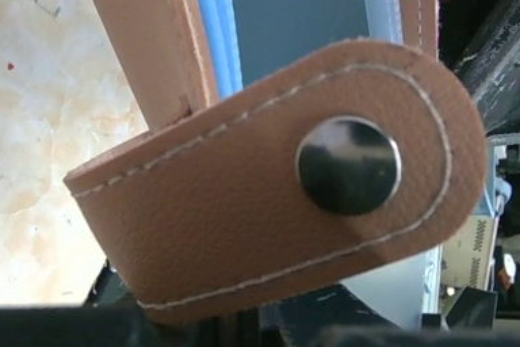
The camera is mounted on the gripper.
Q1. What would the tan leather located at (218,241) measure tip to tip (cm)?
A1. I'd say 4 centimetres.

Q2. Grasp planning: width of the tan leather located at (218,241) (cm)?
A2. Best guess: 2 centimetres.

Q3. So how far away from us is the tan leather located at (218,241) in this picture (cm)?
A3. Around 6 centimetres.

